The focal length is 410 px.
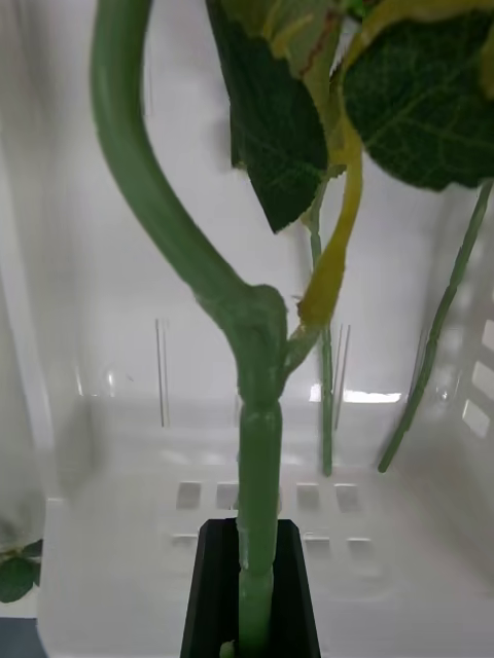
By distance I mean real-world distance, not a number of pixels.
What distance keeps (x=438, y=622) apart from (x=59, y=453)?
22.1 cm

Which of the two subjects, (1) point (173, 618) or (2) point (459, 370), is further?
(2) point (459, 370)

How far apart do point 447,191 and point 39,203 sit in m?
0.21

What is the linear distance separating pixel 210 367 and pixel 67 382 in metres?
0.09

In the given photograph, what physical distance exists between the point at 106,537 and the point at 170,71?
9.46 inches

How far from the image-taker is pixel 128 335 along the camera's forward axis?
23.2 centimetres

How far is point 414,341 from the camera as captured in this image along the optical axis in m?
0.24

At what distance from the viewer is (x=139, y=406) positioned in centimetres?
25.0

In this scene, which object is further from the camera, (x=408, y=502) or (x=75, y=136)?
(x=408, y=502)

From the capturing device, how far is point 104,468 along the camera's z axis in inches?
10.27

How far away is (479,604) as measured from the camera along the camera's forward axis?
7.84 inches

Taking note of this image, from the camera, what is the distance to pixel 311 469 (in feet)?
0.88

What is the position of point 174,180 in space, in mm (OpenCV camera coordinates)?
(-33, -74, 198)

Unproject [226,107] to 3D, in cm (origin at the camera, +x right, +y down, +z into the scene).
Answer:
(-0.7, -10.3, 18.5)

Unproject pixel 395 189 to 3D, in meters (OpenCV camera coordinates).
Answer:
(0.078, -0.072, 0.204)

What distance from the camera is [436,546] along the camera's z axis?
0.23 metres

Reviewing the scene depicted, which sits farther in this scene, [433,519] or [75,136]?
[433,519]

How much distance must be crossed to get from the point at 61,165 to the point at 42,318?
0.263ft

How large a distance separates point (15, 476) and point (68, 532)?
3.00 inches

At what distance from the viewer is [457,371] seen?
0.24 metres

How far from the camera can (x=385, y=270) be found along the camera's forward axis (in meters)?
0.22
